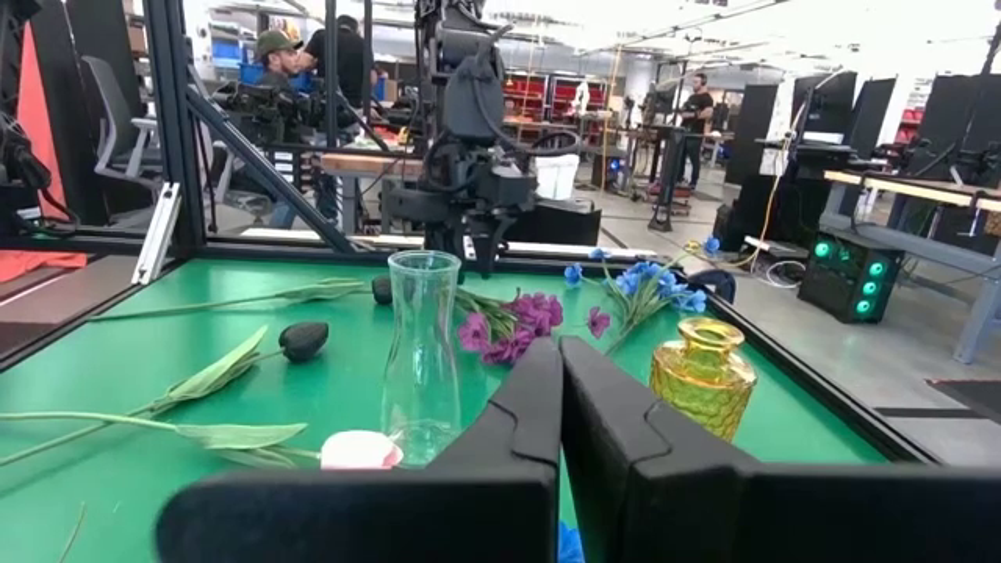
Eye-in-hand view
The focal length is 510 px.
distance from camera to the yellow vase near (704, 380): 35.1 cm
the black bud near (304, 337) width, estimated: 3.9 cm
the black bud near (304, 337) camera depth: 46.0 cm
